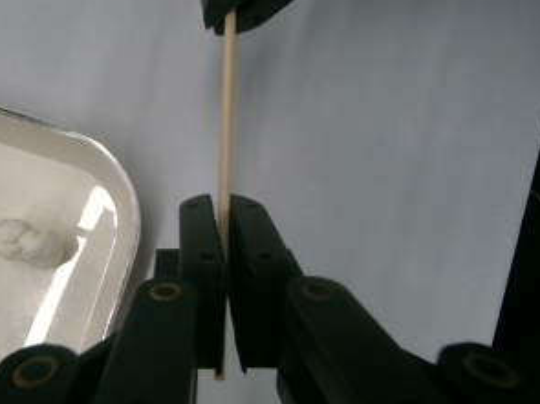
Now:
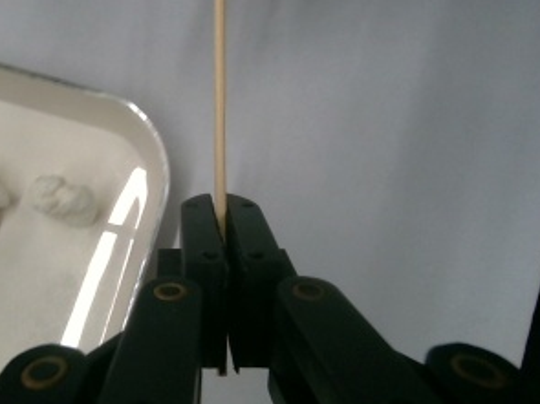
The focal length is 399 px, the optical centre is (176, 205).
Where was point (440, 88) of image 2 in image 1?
[409, 135]
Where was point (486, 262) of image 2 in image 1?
[448, 307]
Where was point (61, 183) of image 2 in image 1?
[25, 229]
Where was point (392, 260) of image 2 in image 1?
hidden
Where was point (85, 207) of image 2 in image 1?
[51, 253]
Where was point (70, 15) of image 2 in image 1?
[38, 41]
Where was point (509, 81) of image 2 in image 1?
[472, 130]
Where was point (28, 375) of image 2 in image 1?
on the gripper
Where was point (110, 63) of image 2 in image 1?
[80, 94]
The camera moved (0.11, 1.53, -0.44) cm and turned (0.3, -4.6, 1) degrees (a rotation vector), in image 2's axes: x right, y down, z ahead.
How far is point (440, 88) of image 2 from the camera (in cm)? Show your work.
Same point in image 1: (409, 135)
Lens distortion: small
Without the rotation = (409, 135) rotated by (-0.3, 4.6, -1) degrees = (453, 129)
Parallax in y = 129 - 88 = 41 px
Pixels from centre = 129 - 205 = -76 px
Depth = (focal length * move down - pixels from centre * move ahead) / parallax = (399 * 1.53 - (-76) * (-0.44)) / 41 = (610.47 - 33.44) / 41 = 577.03 / 41 = 14.1 cm
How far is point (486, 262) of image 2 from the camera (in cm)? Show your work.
Same point in image 1: (448, 307)
Lens distortion: small
Without the rotation = (448, 307) rotated by (-0.3, 4.6, -1) degrees = (500, 310)
Parallax in y = 310 - 262 = 48 px
Pixels from centre = 310 - 205 = 105 px
Depth = (focal length * move down - pixels from centre * move ahead) / parallax = (399 * 1.53 - 105 * (-0.44)) / 48 = (610.47 - (-46.2)) / 48 = 656.67 / 48 = 13.7 cm
